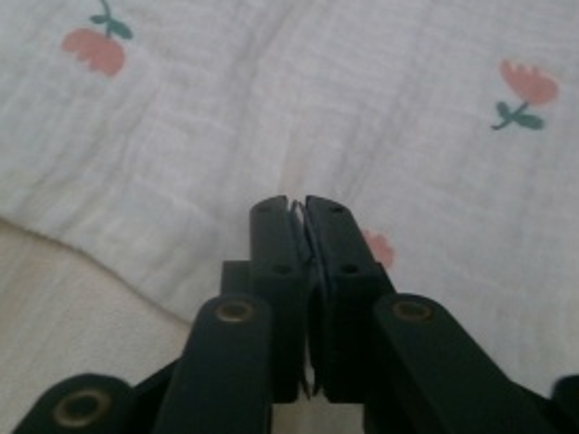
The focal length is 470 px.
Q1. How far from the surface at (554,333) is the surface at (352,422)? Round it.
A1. 0.06 m.

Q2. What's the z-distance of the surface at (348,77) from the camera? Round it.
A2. 0.14 m.

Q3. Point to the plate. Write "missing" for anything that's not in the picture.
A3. missing

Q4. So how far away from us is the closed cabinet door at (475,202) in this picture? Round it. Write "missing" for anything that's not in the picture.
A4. missing

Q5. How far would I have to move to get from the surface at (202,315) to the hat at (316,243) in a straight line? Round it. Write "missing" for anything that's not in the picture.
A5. missing

